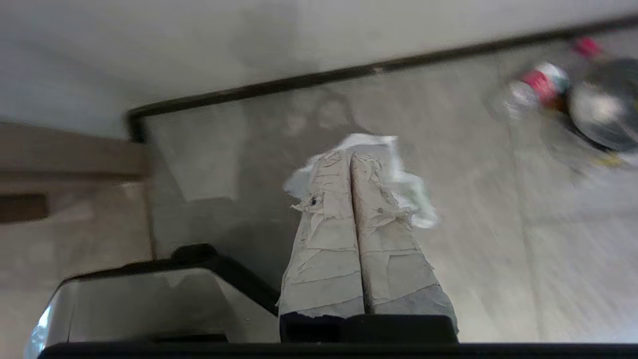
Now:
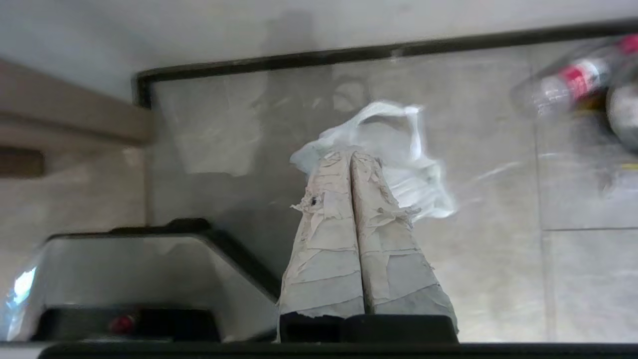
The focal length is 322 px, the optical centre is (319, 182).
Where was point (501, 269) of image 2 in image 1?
[490, 265]
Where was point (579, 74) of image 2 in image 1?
[542, 76]
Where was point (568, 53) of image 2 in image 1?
[531, 58]
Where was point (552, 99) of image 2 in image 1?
[520, 101]
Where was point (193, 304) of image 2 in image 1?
[206, 329]
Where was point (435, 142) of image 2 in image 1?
[416, 153]
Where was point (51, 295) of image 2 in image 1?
[72, 336]
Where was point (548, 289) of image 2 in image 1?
[534, 278]
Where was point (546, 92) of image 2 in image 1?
[514, 95]
